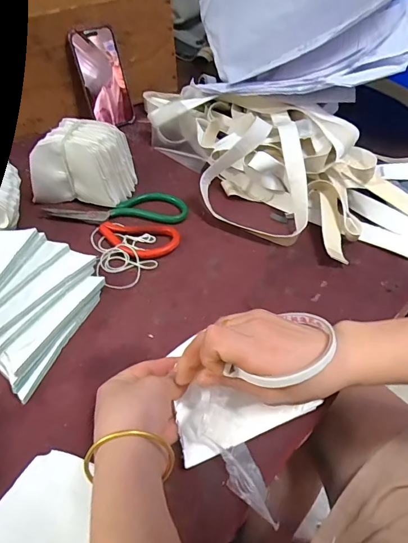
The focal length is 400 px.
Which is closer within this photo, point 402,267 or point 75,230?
point 402,267

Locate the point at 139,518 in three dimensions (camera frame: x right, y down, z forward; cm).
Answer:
(-3.4, 13.1, 21.0)

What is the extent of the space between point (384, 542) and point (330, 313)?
8.27 inches

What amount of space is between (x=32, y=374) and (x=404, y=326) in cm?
32.1

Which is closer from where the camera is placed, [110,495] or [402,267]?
[110,495]

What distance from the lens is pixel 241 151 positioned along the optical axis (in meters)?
0.50

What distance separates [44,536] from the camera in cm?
29.1

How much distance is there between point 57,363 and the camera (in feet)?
1.27

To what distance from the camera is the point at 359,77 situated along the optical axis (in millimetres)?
494

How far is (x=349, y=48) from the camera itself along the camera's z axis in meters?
0.51

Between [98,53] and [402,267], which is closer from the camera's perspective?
[402,267]

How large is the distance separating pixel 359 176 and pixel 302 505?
44.6 centimetres

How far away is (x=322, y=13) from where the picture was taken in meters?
0.63

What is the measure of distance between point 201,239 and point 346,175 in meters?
0.21

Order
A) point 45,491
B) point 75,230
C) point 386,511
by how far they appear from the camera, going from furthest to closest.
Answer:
1. point 75,230
2. point 386,511
3. point 45,491

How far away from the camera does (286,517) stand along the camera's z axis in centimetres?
53.6

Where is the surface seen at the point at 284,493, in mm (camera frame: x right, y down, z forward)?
(111, 308, 548)

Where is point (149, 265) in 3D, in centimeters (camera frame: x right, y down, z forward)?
(-6.4, -0.8, 47.0)

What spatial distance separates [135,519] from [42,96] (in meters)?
0.64

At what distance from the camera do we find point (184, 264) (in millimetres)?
475

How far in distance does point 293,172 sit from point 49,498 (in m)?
0.42

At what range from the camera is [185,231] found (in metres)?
0.51

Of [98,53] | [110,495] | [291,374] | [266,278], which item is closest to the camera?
[110,495]
